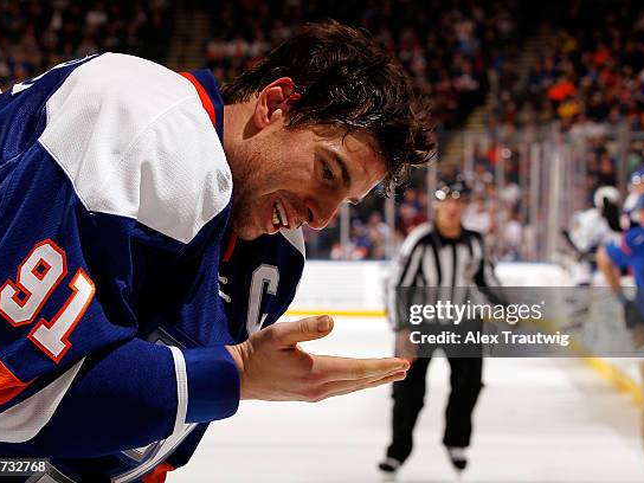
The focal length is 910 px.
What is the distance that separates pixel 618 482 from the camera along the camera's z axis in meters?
4.15

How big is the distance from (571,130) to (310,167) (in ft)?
34.2

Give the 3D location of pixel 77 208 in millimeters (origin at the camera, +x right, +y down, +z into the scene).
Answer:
(-215, -29, 802)

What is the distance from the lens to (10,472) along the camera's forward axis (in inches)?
40.0

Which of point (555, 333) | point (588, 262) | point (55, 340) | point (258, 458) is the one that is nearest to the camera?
point (55, 340)

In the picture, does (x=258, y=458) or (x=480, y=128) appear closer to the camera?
(x=258, y=458)

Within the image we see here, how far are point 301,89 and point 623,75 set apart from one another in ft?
45.4

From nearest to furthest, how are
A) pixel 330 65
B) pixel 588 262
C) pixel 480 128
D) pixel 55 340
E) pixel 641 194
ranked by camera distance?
pixel 55 340
pixel 330 65
pixel 641 194
pixel 588 262
pixel 480 128

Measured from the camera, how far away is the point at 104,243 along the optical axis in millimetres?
814

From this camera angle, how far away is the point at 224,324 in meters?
1.08

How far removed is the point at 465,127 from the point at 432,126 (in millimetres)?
13032

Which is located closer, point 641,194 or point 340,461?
point 340,461

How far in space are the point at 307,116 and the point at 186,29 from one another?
49.7 ft

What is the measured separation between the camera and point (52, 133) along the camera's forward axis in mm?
825

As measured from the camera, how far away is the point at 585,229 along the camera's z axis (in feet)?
27.6

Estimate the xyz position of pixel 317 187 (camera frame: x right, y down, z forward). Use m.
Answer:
(0.00, -0.06, 1.02)

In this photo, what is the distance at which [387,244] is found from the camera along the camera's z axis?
936 cm

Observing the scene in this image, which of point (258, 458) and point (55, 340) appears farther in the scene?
point (258, 458)

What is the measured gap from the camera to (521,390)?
5.29m

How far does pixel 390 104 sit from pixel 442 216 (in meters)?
3.68

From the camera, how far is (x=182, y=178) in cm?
85

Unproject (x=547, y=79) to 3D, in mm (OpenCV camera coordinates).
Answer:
(3481, -2494, 13977)

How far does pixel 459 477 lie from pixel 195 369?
12.2 feet
